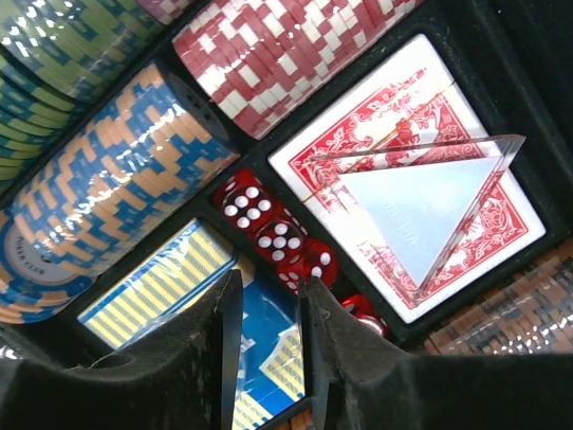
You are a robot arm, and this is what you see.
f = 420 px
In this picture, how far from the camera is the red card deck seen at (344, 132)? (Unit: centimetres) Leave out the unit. 14.3
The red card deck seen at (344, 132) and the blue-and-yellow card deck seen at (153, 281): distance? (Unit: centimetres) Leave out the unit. 8.9
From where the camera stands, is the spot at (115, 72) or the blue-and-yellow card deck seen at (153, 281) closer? spot at (115, 72)
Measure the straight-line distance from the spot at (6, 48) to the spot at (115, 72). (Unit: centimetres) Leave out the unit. 2.8
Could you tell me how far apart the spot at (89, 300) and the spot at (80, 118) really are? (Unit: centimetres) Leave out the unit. 7.0
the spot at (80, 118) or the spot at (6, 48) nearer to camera spot at (6, 48)
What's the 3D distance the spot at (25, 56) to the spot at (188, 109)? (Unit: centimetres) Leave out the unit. 4.4
